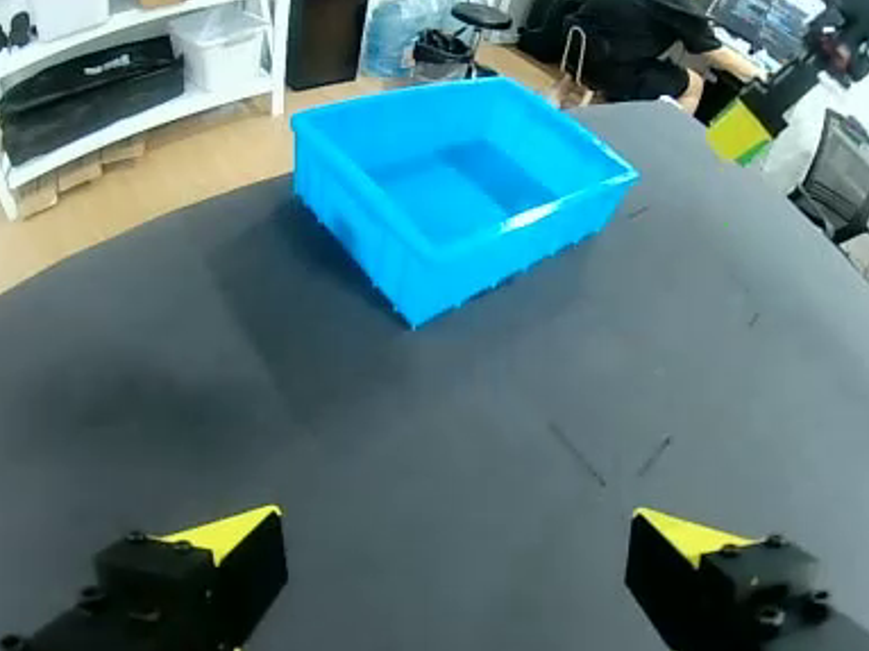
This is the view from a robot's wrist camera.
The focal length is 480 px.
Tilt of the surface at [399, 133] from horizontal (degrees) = 85
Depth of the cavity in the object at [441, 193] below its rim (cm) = 7
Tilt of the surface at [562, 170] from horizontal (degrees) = 88
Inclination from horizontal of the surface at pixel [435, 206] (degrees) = 2
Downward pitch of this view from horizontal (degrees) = 51
